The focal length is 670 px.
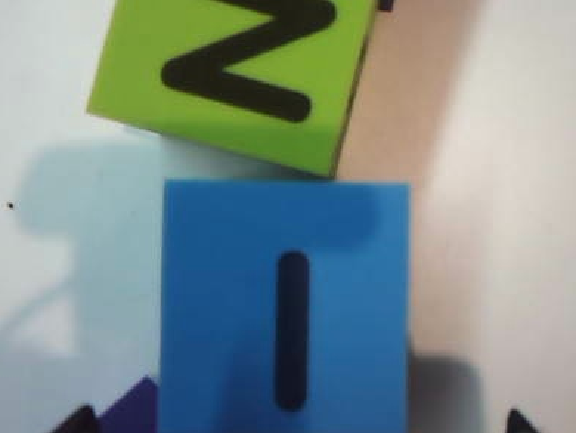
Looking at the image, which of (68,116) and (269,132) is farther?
(68,116)

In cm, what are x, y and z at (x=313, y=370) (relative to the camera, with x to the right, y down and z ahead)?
(0.5, 3.0, 13.7)

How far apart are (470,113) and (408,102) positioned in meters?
0.018

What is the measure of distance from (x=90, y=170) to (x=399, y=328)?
3.99 inches

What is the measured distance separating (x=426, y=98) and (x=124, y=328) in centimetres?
10.4

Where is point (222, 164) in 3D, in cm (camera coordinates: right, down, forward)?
(-1.8, -1.4, 18.8)

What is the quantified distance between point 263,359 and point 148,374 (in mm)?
65

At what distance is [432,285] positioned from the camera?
18.4cm

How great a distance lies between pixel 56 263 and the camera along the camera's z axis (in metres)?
0.193

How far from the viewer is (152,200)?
190mm

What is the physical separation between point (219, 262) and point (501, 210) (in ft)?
0.280

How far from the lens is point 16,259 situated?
194mm

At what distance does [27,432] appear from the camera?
0.196 meters

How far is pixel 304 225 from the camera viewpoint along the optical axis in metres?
0.136

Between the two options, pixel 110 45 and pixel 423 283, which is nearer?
pixel 110 45

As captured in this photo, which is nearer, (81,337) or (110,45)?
(110,45)

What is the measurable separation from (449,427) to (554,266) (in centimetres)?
5.3

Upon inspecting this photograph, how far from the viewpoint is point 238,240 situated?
138 millimetres

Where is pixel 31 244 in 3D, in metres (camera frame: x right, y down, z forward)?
(-0.069, 0.007, 0.194)

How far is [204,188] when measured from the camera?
0.455ft

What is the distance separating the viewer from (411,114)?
0.183 metres
